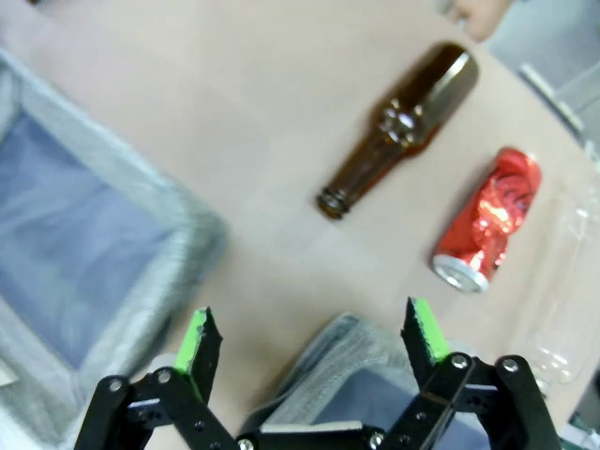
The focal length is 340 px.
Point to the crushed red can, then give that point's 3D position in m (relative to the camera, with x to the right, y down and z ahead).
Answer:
(487, 221), at (0.149, -0.008, 0.243)

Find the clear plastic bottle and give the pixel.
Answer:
[562, 310]

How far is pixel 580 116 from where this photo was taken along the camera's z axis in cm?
119.4

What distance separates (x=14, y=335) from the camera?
0.223 meters

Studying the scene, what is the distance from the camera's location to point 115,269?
0.249m

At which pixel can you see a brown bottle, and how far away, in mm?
(397, 126), 244 mm

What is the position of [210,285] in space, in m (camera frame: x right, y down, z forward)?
(-0.070, 0.043, 0.262)

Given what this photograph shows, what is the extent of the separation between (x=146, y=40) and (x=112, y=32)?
0.048 meters

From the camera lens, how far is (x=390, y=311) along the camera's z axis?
0.273m

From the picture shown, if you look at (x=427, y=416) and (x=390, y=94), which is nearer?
(x=427, y=416)

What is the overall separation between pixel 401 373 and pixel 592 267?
0.281 meters

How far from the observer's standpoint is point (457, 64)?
245 mm

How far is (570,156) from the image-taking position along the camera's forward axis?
1.022 feet

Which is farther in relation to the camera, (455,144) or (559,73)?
(559,73)

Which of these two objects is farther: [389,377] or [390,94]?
[390,94]

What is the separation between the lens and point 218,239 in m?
0.255

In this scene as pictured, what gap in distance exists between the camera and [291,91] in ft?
0.924

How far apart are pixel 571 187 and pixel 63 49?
588 mm

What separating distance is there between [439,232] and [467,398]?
21.3cm

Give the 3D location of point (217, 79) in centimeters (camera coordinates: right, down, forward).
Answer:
(-7.2, -13.4, 27.7)
